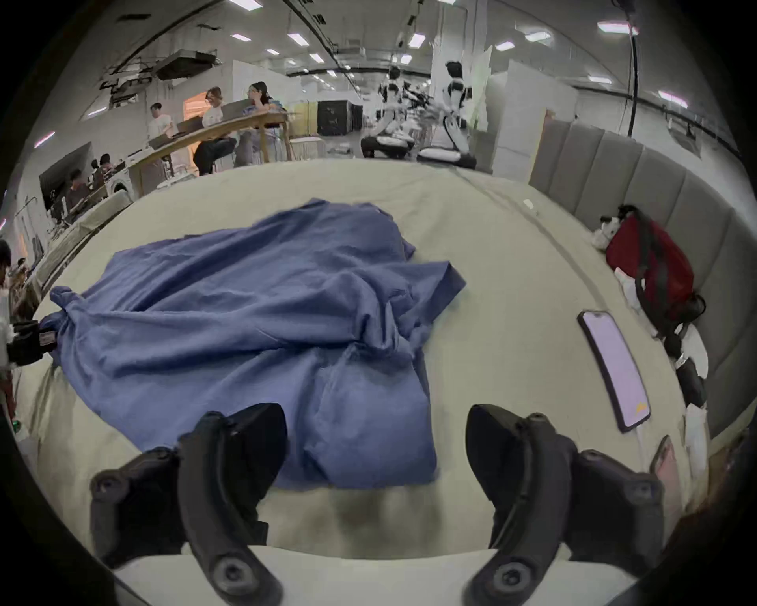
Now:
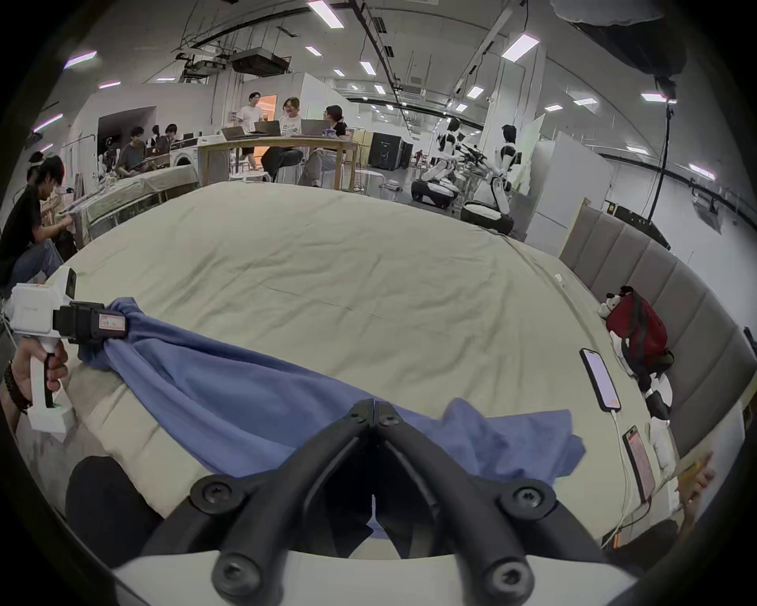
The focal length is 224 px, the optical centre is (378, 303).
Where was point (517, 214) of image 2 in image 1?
[479, 153]
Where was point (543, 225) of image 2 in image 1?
[508, 160]
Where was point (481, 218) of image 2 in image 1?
[438, 161]
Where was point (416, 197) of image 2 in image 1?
[368, 153]
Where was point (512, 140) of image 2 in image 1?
[459, 75]
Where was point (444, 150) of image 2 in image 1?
[388, 101]
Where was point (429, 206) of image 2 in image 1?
[381, 159]
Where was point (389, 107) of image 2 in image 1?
[331, 73]
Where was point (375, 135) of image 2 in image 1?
[320, 104]
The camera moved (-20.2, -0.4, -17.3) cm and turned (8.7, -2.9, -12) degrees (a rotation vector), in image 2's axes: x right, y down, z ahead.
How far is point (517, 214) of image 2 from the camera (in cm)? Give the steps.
Match in image 1: (479, 153)
Lens distortion: too large to triangulate
Estimated depth ≈ 287.1 cm
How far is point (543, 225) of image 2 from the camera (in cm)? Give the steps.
Match in image 1: (508, 160)
Lens distortion: too large to triangulate
Estimated depth ≈ 238.7 cm
